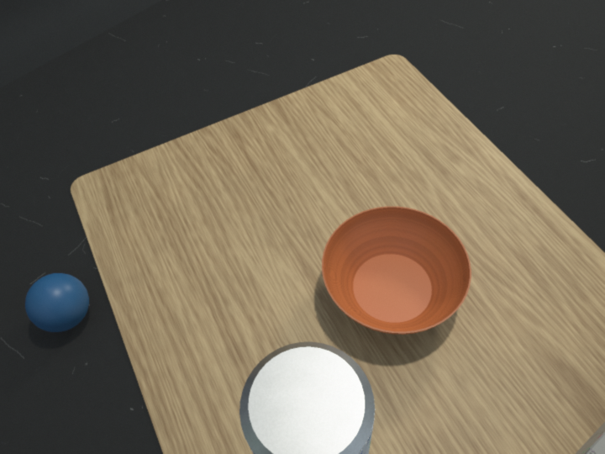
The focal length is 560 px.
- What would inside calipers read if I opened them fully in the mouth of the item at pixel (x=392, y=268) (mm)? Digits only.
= 95
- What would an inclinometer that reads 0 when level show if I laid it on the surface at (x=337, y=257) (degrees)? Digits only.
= 55
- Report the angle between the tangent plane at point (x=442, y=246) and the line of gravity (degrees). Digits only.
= 34
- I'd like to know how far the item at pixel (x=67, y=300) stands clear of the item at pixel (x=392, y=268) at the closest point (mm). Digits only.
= 162
